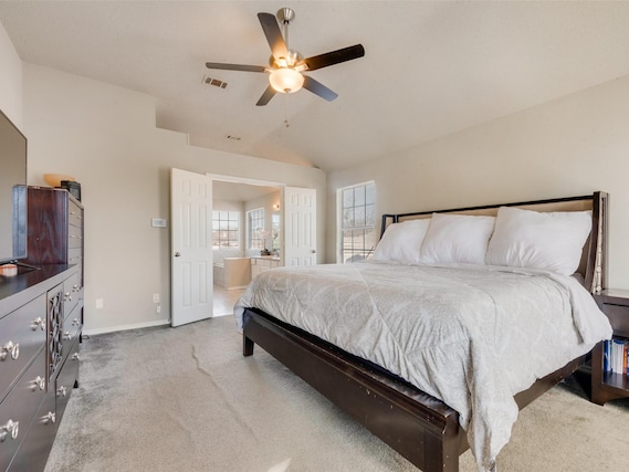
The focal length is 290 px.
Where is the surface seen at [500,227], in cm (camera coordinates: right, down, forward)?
(170, -8, 268)

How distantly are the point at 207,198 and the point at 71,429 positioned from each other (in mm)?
2928

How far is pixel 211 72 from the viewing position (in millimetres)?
3224

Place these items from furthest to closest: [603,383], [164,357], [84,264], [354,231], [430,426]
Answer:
[354,231] → [84,264] → [164,357] → [603,383] → [430,426]

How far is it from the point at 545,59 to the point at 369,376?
2.99 meters

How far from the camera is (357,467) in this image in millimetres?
1384

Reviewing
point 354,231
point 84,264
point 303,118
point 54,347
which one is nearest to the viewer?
point 54,347

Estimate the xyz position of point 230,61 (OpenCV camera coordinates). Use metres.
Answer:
(-0.91, -1.87, 3.03)

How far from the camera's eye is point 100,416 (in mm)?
1741

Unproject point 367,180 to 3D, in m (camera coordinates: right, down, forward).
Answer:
(0.87, -0.92, 4.79)

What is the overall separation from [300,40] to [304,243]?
10.4 feet

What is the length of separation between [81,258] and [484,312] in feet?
11.4

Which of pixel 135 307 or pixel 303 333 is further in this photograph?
pixel 135 307

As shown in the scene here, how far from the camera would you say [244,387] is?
6.90 ft

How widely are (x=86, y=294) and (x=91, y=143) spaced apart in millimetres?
1788

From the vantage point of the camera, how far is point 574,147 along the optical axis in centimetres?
267

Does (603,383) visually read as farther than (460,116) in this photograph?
No

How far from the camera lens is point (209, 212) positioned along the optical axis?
13.4ft

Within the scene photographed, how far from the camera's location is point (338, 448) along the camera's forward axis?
4.95ft

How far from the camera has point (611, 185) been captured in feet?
8.09

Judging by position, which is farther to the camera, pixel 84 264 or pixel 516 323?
pixel 84 264

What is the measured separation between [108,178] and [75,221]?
1.07 m

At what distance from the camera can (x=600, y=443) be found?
1588 millimetres
